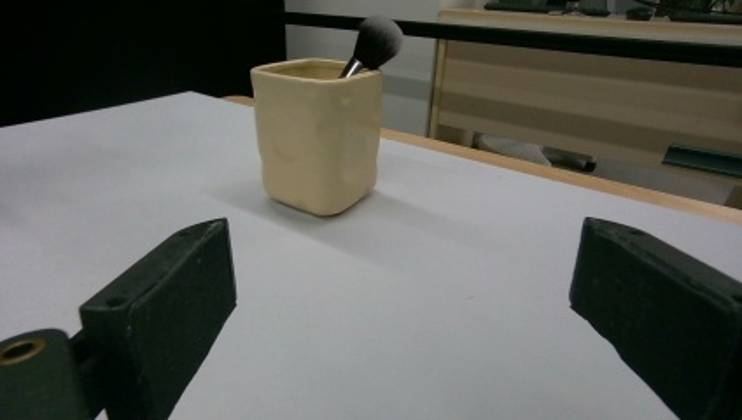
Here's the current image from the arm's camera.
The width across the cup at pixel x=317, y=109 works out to 9.7 cm.
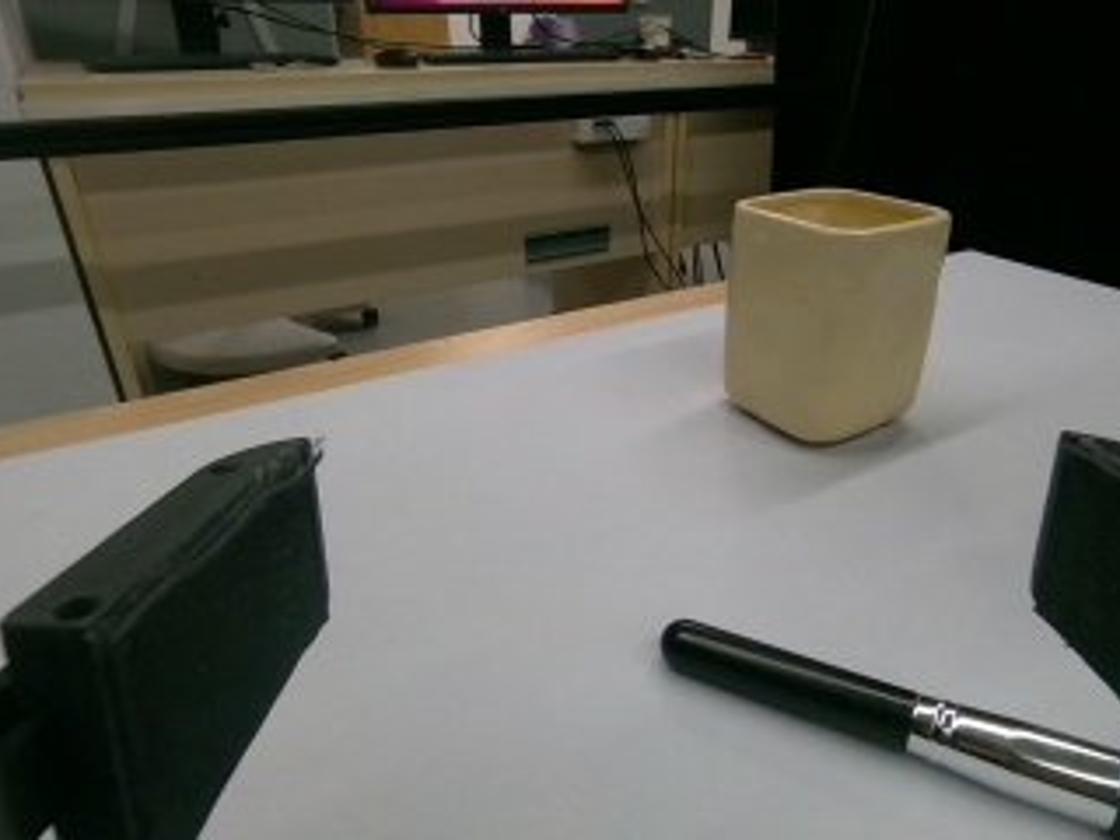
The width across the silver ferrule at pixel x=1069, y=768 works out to 1.8 cm.
